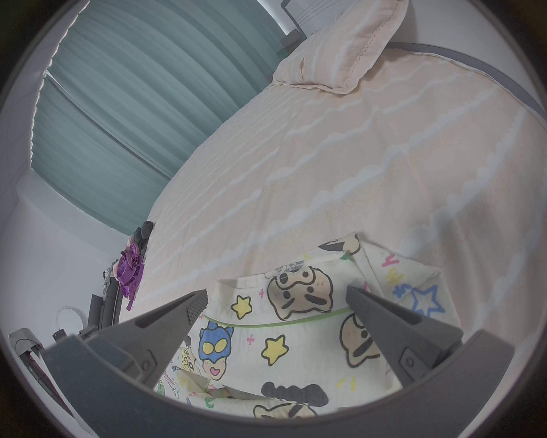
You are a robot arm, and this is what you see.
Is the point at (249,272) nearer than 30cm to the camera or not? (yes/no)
Yes
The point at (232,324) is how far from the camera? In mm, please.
Roughly 120mm.
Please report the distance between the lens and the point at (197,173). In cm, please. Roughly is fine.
Depth: 54cm.
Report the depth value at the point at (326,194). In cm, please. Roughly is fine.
I'd estimate 14cm.
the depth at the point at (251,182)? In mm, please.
It's 237mm away.
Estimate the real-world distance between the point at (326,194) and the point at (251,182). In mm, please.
roughly 134mm
